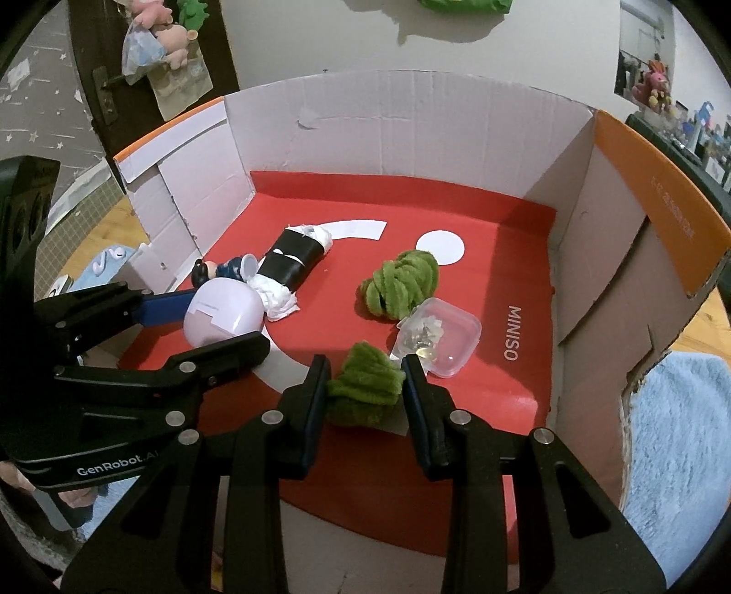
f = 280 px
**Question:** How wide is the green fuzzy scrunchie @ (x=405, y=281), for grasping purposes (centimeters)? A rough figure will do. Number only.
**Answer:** 3

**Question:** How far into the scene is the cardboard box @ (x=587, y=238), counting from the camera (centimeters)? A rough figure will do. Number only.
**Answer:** 12

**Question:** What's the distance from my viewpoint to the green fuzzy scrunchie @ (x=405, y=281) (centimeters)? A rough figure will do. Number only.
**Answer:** 14

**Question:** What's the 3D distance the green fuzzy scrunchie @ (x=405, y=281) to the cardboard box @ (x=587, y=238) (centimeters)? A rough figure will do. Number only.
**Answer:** 11

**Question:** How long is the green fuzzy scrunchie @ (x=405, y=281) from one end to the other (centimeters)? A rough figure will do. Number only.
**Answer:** 4

